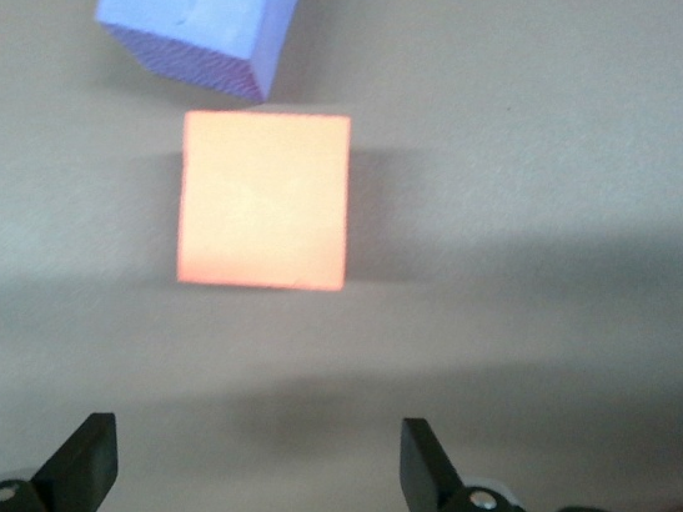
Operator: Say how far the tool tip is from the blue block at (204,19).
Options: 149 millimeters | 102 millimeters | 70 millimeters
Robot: 149 millimeters
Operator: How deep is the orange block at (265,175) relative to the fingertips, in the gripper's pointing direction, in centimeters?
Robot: 1.6 centimeters
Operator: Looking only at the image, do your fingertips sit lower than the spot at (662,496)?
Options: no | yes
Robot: no
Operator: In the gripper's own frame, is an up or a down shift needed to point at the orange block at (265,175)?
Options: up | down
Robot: up
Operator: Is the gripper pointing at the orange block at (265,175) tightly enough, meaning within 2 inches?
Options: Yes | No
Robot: No
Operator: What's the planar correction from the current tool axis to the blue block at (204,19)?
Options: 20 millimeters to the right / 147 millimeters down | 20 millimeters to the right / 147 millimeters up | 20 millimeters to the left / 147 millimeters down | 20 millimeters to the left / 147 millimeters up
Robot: 20 millimeters to the left / 147 millimeters up
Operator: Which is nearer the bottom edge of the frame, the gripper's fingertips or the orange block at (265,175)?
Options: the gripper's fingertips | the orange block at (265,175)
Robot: the gripper's fingertips
